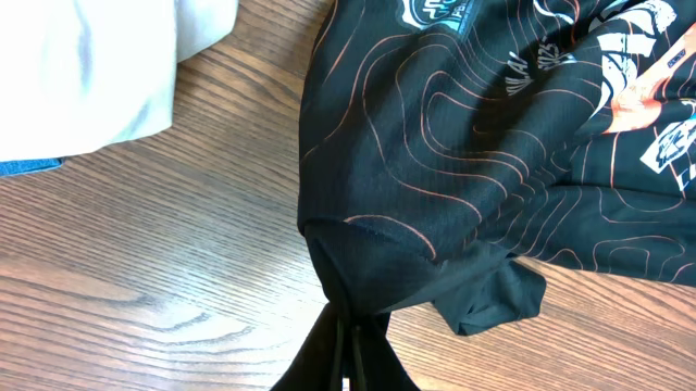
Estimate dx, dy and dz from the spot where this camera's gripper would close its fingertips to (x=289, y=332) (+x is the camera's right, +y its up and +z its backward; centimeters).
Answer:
(-4.0, -6.0, -14.8)

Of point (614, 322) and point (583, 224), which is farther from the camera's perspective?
point (614, 322)

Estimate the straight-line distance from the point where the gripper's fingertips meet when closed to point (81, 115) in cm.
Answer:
13.1

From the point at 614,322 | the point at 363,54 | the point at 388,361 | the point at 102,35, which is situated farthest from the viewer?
the point at 614,322

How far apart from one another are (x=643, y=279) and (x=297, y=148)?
0.28 m

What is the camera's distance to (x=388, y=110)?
19.1 cm

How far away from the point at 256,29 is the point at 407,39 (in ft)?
0.27

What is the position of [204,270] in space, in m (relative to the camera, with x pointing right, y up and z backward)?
(-0.092, -0.047, -0.223)

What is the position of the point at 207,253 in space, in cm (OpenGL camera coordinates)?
(-8.9, -3.6, -22.0)

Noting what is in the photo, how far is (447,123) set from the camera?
20.8 cm

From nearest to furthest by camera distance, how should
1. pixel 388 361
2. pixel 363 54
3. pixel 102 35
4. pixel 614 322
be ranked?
pixel 388 361 < pixel 102 35 < pixel 363 54 < pixel 614 322

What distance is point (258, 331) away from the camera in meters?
0.24

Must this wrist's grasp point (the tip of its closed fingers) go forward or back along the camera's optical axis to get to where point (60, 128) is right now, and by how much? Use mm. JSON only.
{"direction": "forward", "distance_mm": 42}

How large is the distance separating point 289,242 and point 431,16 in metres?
0.16

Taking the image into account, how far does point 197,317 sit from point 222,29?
0.580ft

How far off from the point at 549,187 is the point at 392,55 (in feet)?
0.43

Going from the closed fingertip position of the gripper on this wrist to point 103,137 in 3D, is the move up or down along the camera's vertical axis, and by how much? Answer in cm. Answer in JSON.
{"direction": "up", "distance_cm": 5.9}

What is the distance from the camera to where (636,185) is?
235 mm

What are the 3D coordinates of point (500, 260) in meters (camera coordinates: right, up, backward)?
(0.101, -0.042, -0.235)

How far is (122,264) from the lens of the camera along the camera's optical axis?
21.6cm

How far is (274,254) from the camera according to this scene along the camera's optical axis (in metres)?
0.23

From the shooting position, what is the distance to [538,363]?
0.916 ft

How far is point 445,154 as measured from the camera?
0.21 m

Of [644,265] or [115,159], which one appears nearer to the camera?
[115,159]

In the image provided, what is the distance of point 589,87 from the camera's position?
0.679 feet

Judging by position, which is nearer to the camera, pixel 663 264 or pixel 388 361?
pixel 388 361

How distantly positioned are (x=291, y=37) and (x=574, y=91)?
16.6 cm
